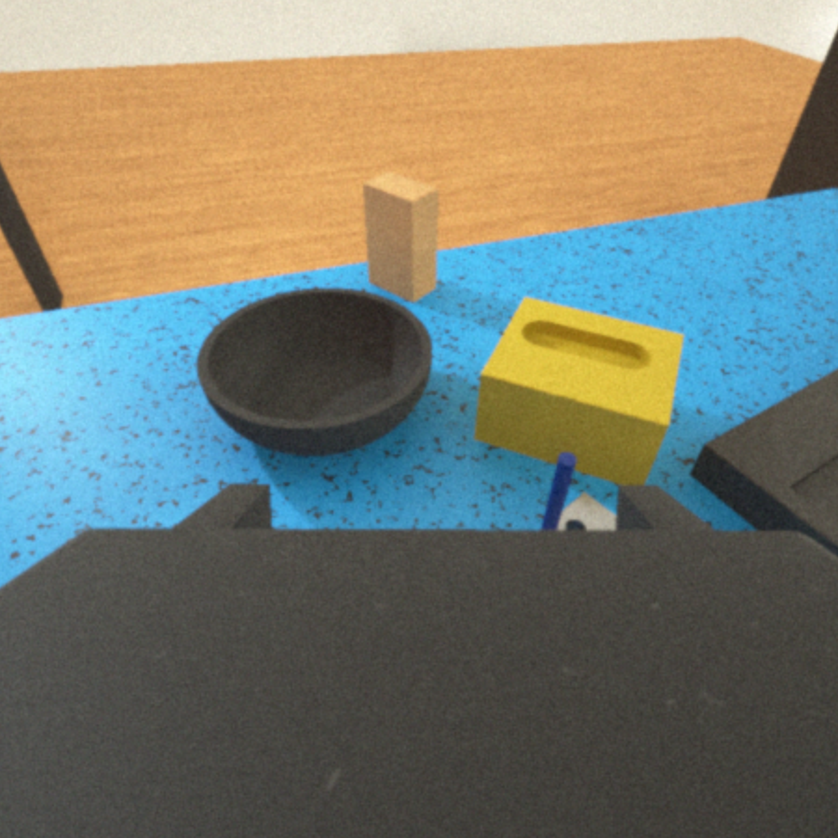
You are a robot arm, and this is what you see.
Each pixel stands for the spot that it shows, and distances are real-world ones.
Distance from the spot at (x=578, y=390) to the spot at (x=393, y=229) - 0.168 m
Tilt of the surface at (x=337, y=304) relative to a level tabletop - 83 deg
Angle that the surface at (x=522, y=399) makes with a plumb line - 0 deg
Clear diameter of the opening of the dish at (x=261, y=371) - 0.103 m
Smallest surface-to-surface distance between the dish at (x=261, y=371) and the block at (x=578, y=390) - 0.026 m
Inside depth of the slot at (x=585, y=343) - 0.008 m
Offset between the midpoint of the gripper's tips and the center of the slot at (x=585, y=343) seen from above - 0.169 m
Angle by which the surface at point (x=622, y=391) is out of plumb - 90 deg
